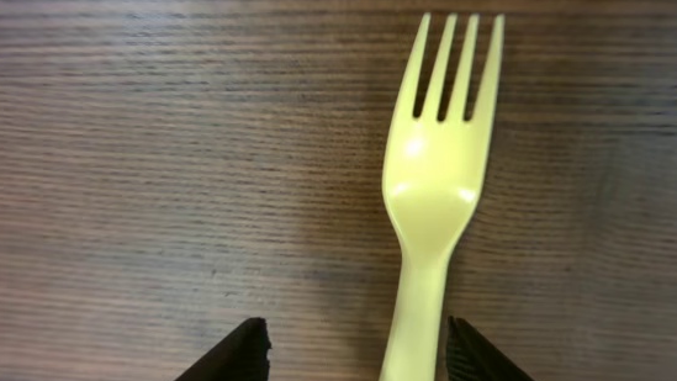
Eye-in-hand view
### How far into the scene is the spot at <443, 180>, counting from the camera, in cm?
10.1 cm

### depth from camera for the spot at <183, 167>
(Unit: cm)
11.1 cm

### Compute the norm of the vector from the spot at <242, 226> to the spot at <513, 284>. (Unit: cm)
8.1 cm

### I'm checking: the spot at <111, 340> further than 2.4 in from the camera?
yes

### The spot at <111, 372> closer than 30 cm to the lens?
yes

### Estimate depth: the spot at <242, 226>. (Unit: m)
0.115 m

